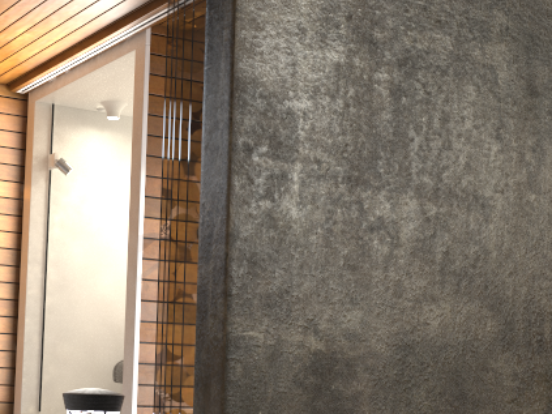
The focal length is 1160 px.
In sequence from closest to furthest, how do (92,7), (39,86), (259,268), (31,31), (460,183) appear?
(259,268) → (460,183) → (92,7) → (31,31) → (39,86)

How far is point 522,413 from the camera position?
132 inches

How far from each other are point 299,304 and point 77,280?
6.34 metres

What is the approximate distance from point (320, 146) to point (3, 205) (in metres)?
6.36

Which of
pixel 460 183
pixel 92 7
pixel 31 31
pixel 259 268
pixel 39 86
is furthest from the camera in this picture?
pixel 39 86

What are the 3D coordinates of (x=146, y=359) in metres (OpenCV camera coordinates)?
(-0.82, 0.97, 7.26)

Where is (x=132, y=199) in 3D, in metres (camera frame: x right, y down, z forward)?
(-0.93, -0.05, 7.46)

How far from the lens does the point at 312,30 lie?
309cm

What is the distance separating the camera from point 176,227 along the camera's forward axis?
480cm

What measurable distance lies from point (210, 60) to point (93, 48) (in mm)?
5055

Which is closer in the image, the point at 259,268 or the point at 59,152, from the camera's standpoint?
the point at 259,268

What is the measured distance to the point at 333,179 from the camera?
3072 mm

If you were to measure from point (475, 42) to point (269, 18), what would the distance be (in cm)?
71

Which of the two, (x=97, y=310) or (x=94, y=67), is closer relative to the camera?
(x=94, y=67)

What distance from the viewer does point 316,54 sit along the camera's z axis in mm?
3088

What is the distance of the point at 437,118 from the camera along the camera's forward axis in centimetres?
330

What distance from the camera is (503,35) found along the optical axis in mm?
3484

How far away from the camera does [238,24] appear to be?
296 centimetres

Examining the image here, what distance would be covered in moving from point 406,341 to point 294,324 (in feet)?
1.22

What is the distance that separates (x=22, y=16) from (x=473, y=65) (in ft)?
15.4

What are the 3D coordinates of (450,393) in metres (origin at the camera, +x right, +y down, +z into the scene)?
(0.48, 0.52, 3.22)

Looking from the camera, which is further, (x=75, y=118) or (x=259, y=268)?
(x=75, y=118)

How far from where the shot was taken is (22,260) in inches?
352
